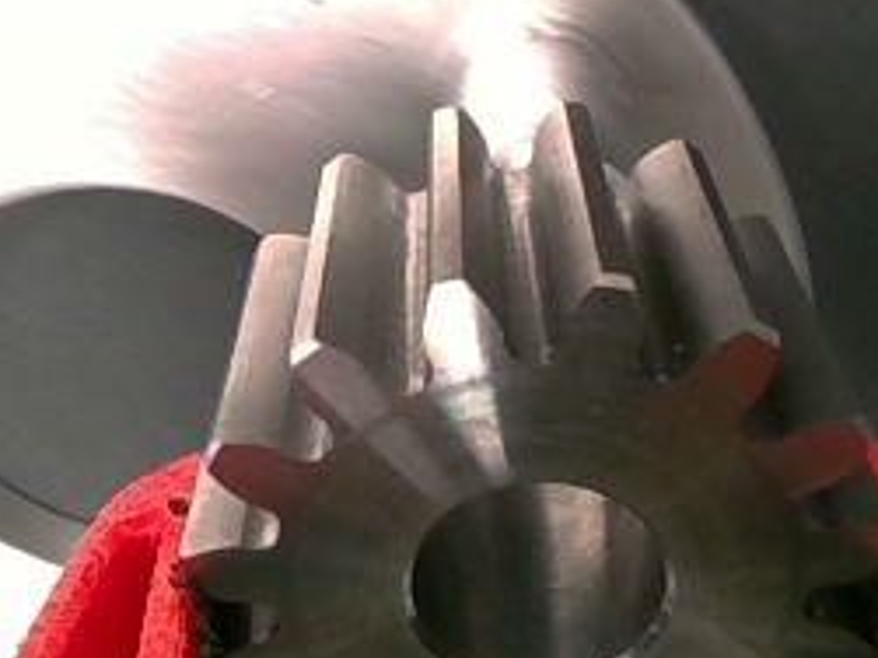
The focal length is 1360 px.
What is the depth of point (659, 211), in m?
0.085
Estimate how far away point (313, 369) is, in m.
0.073
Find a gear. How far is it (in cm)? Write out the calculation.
Position in the image: (428, 456)
Edge pixels: (266, 630), (772, 330)
Span in the image = √((772 - 266)² + (630 - 330)²) = 588 px
Actual span ≈ 3.4 cm
Depth = focal length × actual span / span in the image = 1360 × 3.4 / 588 = 7.9 cm
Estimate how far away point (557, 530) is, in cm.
8.6
